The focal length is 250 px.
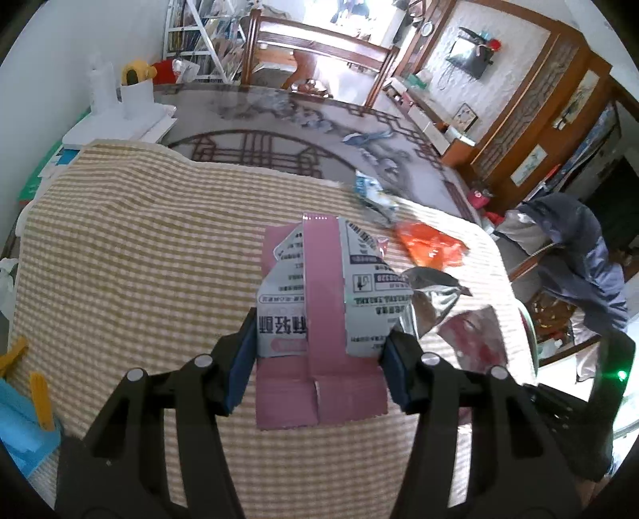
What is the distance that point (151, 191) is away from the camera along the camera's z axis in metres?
0.249

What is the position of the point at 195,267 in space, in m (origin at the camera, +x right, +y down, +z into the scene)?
(-0.126, 0.017, 0.231)

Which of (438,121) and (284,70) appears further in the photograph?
(438,121)

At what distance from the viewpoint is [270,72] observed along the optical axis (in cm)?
152.4

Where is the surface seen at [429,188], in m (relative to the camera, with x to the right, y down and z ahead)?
(0.230, -0.129, 0.459)

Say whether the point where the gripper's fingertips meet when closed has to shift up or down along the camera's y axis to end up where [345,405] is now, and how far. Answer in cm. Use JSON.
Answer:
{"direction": "down", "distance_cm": 3.2}

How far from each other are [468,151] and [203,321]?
2.919m

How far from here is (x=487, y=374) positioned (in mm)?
64

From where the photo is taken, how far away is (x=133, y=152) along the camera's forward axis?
0.823 ft

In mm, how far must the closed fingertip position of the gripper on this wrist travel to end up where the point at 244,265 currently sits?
144

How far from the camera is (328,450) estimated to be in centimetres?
17.0

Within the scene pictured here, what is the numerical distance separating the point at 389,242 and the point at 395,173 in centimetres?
18.7

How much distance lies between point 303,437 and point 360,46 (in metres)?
0.803

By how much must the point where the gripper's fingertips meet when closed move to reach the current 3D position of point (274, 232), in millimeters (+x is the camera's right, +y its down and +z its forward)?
(-24, -45, 5)

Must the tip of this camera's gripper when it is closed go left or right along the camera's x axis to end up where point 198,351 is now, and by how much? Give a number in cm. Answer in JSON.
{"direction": "left", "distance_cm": 10.7}

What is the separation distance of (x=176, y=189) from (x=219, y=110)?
249 mm

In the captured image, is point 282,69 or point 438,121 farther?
point 438,121

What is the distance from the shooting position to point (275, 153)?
37.3 cm

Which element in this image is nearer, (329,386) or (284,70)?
(329,386)

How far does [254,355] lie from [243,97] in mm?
555

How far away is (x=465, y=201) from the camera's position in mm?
489

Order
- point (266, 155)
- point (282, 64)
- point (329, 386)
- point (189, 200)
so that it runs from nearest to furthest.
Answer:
point (329, 386)
point (189, 200)
point (266, 155)
point (282, 64)

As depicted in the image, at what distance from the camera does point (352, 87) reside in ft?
9.426

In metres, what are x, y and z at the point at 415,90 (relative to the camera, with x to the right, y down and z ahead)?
(1.390, -2.278, 2.735)

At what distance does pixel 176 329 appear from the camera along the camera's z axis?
193mm

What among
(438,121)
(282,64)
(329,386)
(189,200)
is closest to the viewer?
(329,386)

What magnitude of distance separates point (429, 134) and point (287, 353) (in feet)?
9.973
